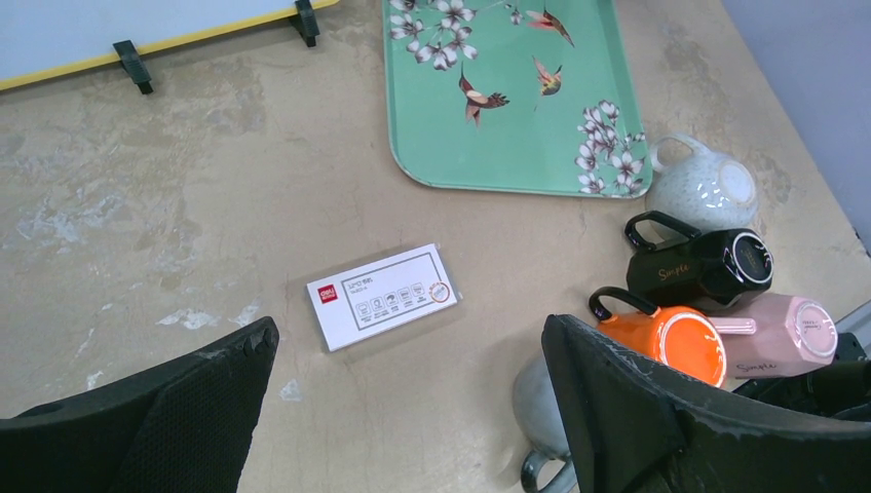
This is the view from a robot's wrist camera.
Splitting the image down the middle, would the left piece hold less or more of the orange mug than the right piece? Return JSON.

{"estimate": "less"}

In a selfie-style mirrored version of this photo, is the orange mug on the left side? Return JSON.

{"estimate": "yes"}

